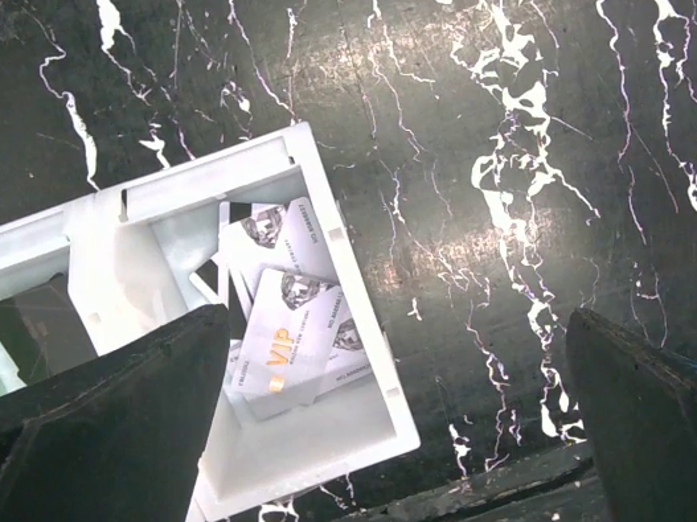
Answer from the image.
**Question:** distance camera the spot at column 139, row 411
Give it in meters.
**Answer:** 0.106 meters, roughly.

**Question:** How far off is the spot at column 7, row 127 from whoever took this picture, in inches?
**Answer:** Somewhere near 13.3 inches.

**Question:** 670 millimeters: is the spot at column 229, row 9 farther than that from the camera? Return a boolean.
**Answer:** false

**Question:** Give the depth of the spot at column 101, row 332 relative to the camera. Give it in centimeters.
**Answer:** It's roughly 28.3 centimeters from the lens.

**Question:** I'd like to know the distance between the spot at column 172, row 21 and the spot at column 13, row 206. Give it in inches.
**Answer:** approx 5.6 inches

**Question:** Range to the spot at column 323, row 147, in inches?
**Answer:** It's about 13.6 inches away.

